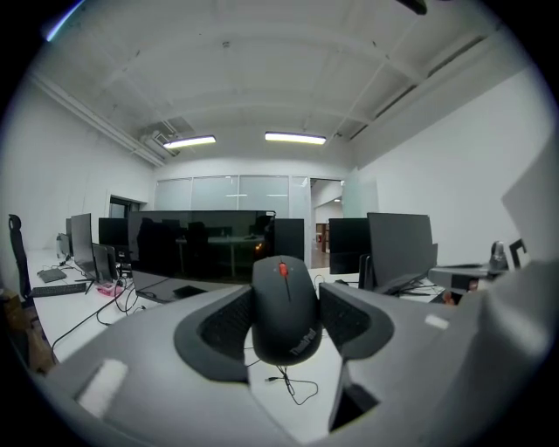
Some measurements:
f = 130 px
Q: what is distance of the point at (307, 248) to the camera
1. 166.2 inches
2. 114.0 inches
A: 2
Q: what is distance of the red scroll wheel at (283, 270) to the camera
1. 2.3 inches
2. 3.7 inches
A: 2
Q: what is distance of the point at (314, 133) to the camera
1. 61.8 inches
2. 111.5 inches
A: 2
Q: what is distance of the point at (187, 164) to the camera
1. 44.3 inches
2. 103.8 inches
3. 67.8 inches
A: 2
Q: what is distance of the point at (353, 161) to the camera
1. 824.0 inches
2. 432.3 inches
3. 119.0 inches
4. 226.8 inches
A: 3
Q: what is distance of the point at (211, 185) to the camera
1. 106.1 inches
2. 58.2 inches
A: 1
